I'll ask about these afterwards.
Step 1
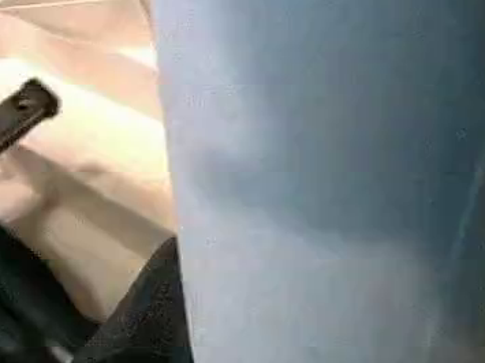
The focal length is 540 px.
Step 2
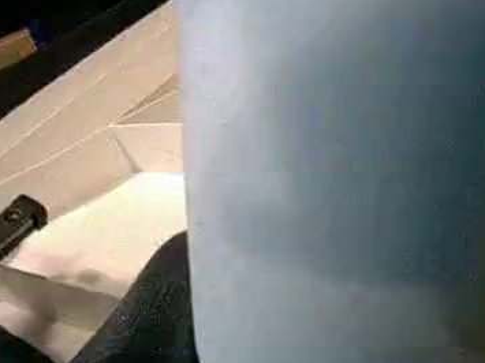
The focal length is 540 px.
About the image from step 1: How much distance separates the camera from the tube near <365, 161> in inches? 1.7
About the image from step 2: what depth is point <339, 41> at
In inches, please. 1.6
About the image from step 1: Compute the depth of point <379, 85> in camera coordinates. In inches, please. 1.6
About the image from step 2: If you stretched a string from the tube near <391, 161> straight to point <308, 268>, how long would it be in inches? 0.5
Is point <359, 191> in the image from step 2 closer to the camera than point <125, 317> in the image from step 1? Yes
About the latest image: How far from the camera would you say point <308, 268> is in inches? 2.0
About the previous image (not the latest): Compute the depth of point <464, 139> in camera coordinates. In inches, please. 1.6
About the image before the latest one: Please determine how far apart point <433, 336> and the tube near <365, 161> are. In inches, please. 0.8
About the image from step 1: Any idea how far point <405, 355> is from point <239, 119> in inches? 1.2
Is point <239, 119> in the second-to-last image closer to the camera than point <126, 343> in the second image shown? Yes
